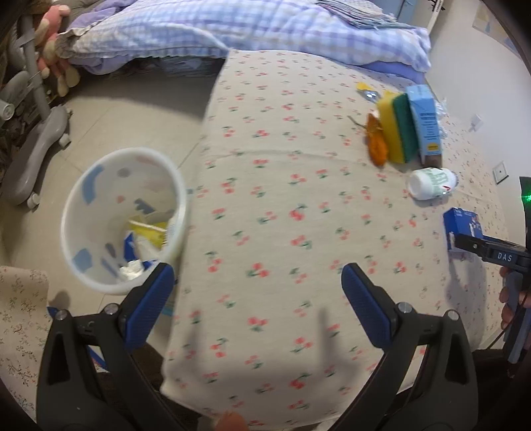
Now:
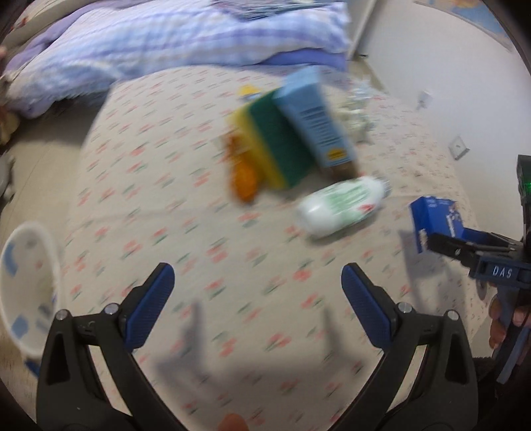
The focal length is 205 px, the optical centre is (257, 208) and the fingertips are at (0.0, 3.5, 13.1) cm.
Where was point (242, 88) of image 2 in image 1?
[355, 83]
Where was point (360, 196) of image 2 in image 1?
[444, 179]
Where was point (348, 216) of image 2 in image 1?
[438, 189]
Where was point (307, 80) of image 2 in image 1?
[427, 95]
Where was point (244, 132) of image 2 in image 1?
[380, 117]
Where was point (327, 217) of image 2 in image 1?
[429, 185]
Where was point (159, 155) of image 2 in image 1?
[308, 116]
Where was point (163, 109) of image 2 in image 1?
[297, 82]
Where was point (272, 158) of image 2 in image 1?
[401, 139]
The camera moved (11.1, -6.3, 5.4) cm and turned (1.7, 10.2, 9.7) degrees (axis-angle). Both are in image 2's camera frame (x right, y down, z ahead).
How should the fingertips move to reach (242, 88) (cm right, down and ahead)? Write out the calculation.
Match in image 1: (355, 83)
Lens distortion: too large to triangulate
Estimated depth: about 25.9 cm
Right of the camera: about -2.2 cm
Down from the camera: about -17.4 cm
Offset = (right, down, depth) - fingertips = (-2.2, -17.4, 25.9) - (0.0, 3.5, 13.1) = (-2.2, -20.9, 12.8) cm
If I closed now, would that point be between the fingertips? no
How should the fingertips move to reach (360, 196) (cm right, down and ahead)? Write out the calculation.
Match in image 1: (444, 179)
Lens distortion: too large to triangulate
Estimated depth: about 18.5 cm
Right of the camera: about 10.3 cm
Down from the camera: about -1.3 cm
Offset = (right, down, depth) - fingertips = (10.3, -1.3, 18.5) - (0.0, 3.5, 13.1) = (10.3, -4.8, 5.4) cm
If I closed now, would that point be between the fingertips? no
